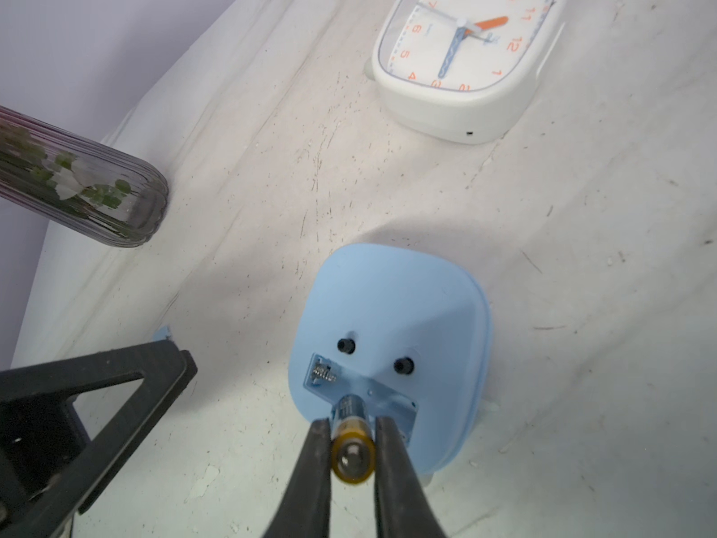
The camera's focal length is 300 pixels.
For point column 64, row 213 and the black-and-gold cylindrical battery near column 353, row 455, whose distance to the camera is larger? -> point column 64, row 213
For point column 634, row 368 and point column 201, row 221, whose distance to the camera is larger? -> point column 201, row 221
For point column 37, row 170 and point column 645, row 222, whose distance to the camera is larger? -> point column 37, row 170
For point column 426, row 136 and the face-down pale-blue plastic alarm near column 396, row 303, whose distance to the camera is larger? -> point column 426, row 136
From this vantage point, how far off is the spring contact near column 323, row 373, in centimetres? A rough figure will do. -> 15 cm
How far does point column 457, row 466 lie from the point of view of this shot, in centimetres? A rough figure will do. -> 15 cm
